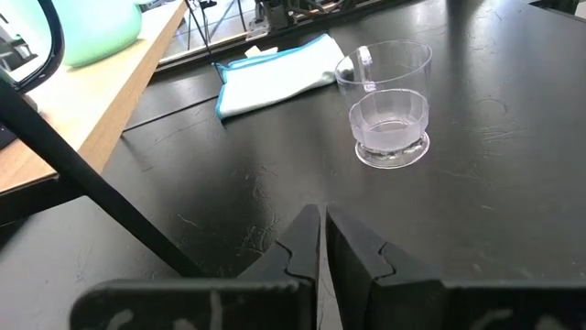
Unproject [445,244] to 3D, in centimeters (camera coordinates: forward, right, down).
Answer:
(19.2, 9.8, 4.9)

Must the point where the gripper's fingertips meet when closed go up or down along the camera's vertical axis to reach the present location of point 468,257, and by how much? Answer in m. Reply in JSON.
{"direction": "down", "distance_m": 0.036}

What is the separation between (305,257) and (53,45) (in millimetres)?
160

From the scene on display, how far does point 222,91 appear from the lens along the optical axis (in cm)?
46.0

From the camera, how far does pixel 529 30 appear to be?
36.0 cm

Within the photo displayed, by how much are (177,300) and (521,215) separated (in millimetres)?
226

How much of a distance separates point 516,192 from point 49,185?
0.258m

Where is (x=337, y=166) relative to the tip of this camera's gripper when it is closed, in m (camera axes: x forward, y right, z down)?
(0.170, 0.029, -0.021)

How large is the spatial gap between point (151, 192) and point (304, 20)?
0.488m

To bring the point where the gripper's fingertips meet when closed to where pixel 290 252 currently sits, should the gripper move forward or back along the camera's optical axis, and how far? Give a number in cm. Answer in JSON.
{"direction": "back", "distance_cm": 4.1}

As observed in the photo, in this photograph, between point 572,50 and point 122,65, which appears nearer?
point 122,65

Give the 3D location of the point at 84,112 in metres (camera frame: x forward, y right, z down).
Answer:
(0.134, -0.096, -0.026)

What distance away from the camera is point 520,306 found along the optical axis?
0.117 feet

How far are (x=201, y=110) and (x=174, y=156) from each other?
0.367 feet

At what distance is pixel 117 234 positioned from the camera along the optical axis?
0.299 meters

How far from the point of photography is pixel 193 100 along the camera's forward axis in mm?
506

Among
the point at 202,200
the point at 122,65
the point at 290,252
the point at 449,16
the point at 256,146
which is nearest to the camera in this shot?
the point at 290,252

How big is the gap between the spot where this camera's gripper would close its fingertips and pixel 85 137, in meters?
0.093

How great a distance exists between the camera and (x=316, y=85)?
16.03 inches

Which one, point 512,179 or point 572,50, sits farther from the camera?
point 572,50

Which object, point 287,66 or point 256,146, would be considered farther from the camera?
point 287,66

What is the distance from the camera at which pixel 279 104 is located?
404 millimetres

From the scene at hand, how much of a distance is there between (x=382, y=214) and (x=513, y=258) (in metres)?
0.083

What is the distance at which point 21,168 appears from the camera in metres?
0.104

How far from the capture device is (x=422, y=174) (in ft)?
0.795

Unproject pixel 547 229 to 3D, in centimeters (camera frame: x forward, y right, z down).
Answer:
(18.1, 15.5, 3.7)

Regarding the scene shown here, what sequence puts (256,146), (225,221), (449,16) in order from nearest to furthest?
(225,221) → (256,146) → (449,16)
